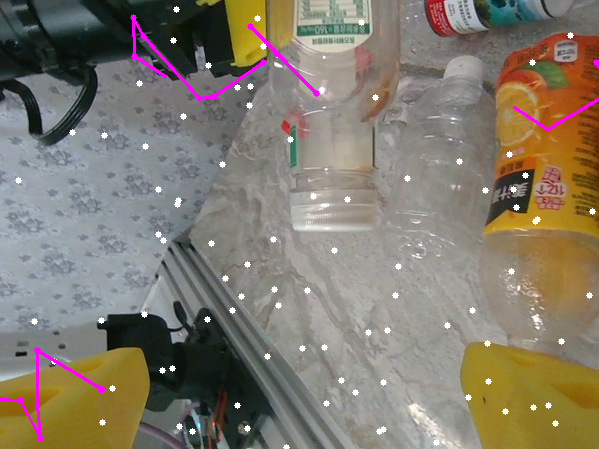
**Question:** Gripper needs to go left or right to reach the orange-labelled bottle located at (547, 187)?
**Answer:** right

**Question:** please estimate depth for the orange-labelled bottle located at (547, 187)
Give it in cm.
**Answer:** 19.4

